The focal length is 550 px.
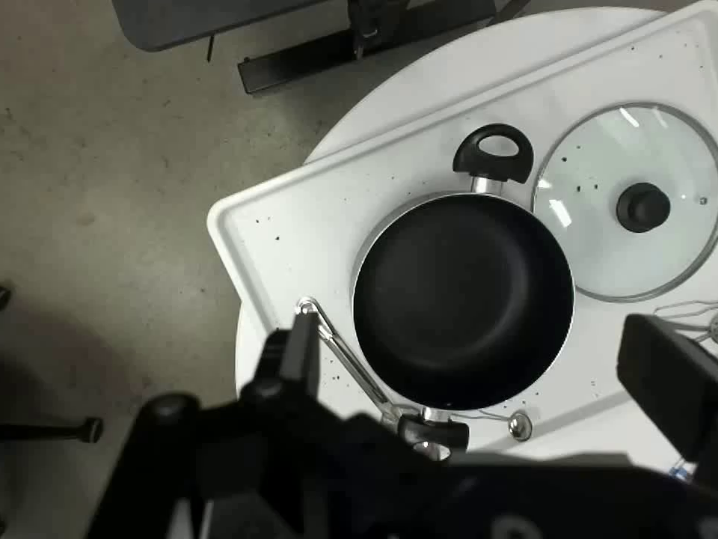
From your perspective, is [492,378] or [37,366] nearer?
[492,378]

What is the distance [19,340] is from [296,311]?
3.765 ft

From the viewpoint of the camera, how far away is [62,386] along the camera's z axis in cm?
151.7

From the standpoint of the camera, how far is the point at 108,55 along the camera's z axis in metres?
1.35

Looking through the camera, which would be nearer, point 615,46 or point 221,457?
point 221,457

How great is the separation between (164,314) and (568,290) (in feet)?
3.79

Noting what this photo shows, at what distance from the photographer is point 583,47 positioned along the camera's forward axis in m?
0.65

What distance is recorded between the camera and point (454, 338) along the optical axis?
2.347 feet

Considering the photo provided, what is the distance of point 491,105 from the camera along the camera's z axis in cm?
66.2

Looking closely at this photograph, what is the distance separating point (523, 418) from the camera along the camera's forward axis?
29.22 inches

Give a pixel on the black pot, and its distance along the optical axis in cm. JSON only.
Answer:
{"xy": [460, 284], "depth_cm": 70.1}

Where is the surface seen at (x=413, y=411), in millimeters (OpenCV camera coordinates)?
(71, 186, 716)

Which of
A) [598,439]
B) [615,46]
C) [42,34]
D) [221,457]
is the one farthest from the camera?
[42,34]

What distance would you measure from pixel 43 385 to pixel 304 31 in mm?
1176

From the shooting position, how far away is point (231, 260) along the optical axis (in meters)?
0.67

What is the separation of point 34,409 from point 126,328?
35.3 centimetres

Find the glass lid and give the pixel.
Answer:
(603, 233)

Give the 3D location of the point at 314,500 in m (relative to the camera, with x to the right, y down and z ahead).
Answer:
(-0.008, 0.041, 0.097)

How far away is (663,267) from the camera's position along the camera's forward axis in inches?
27.94
